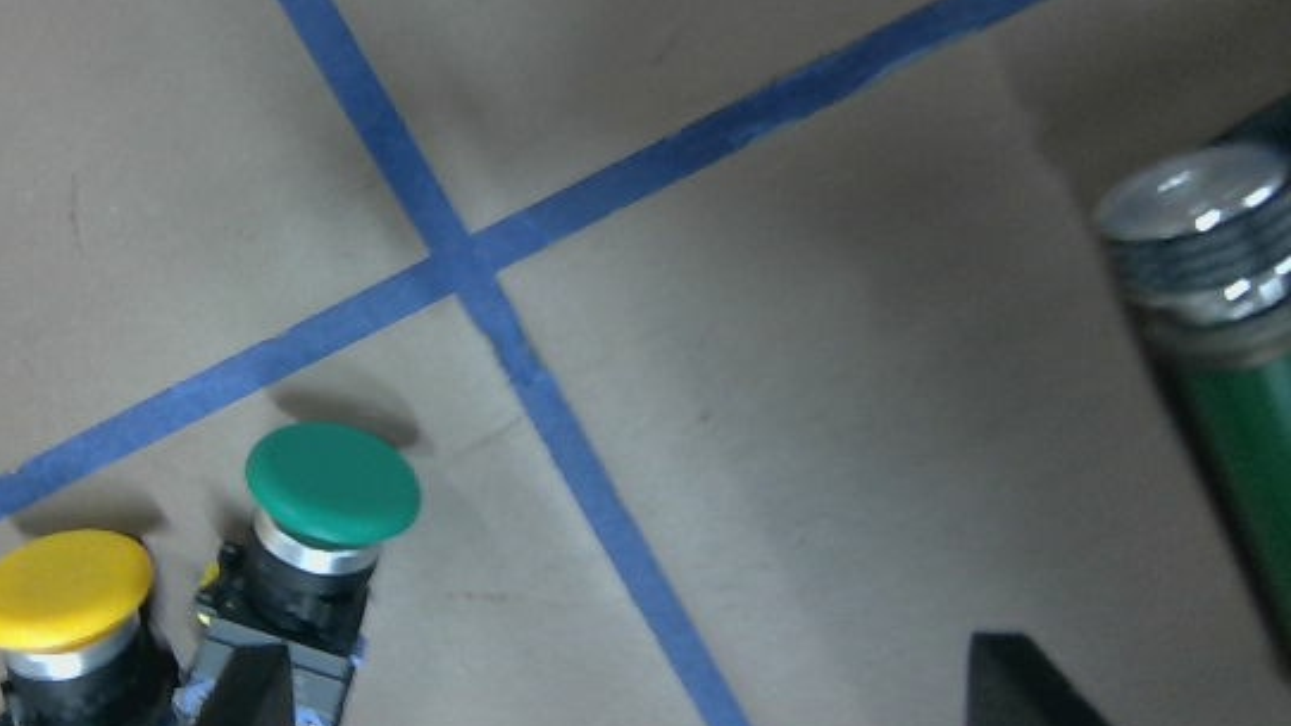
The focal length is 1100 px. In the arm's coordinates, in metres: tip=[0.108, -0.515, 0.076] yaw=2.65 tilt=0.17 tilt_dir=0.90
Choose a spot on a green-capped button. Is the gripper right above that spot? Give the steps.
Green-capped button: at (329, 486)
Spot straight below the gripper: (602, 418)
Error right in the image ~ -0.058 m
Error up in the image ~ -0.008 m
Image right, in the arm's axes = (cos(yaw), sin(yaw)) = (cos(2.65), sin(2.65)) = (-0.882, 0.472)
Image up, in the arm's axes = (-sin(yaw), cos(yaw)) = (-0.472, -0.882)
Move = error right * image right + error up * image up = -0.058 * (-0.882, 0.472) + (-0.008) * (-0.472, -0.882) = (0.055, -0.020) m
New position = tip + move = (0.108, -0.515) + (0.055, -0.020) = (0.163, -0.535) m
Distance to move = sqrt(0.055**2 + (-0.020)**2) = 0.059 m
Lined up (within 0.02 m)? 0.059 >= 0.02, so no
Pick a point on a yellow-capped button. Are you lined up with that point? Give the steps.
Yellow-capped button: at (60, 586)
Spot straight below the gripper: (602, 418)
Error right in the image ~ -0.119 m
Error up in the image ~ -0.033 m
Image right, in the arm's axes = (cos(yaw), sin(yaw)) = (cos(2.65), sin(2.65)) = (-0.882, 0.472)
Image up, in the arm's axes = (-sin(yaw), cos(yaw)) = (-0.472, -0.882)
Move = error right * image right + error up * image up = -0.119 * (-0.882, 0.472) + (-0.033) * (-0.472, -0.882) = (0.121, -0.027) m
New position = tip + move = (0.108, -0.515) + (0.121, -0.027) = (0.229, -0.542) m
Distance to move = sqrt(0.121**2 + (-0.027)**2) = 0.124 m
Lined up (within 0.02 m)? 0.124 >= 0.02, so no
